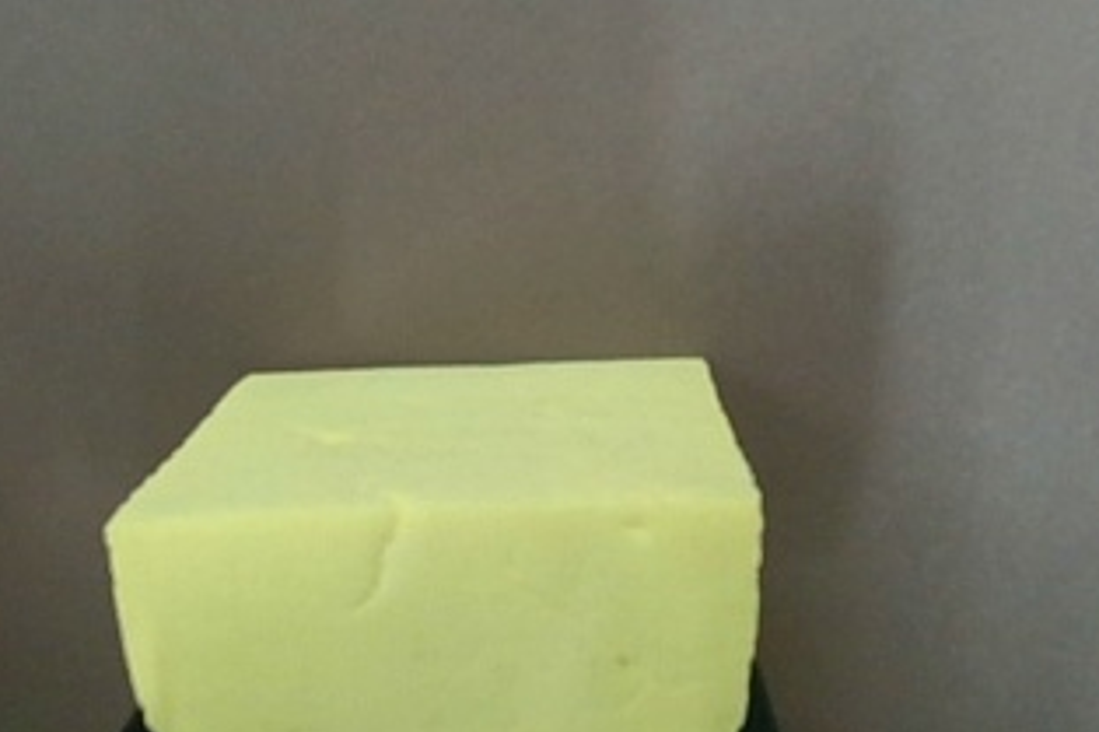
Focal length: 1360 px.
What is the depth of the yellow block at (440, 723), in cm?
13.4
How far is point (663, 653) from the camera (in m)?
0.128
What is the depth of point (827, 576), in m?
0.187
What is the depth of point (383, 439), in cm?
14.6
